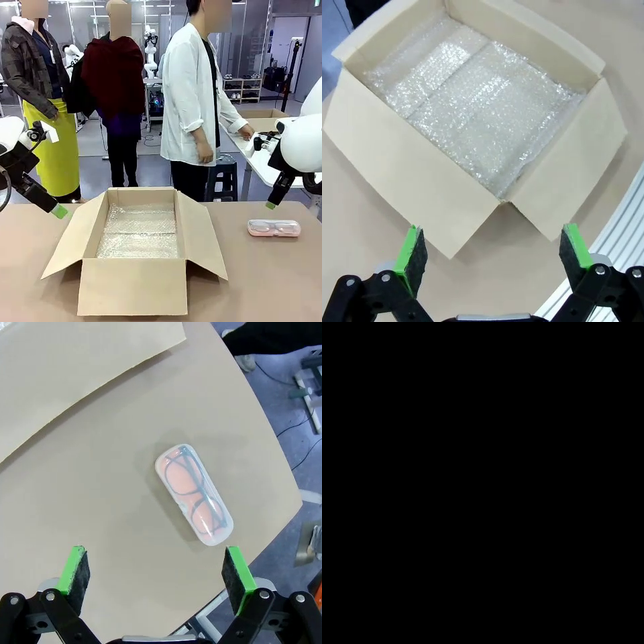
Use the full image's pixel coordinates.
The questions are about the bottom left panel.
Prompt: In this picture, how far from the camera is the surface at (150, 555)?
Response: 349 millimetres

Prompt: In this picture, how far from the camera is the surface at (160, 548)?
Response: 352 millimetres

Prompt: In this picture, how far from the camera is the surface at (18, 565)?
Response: 289 millimetres

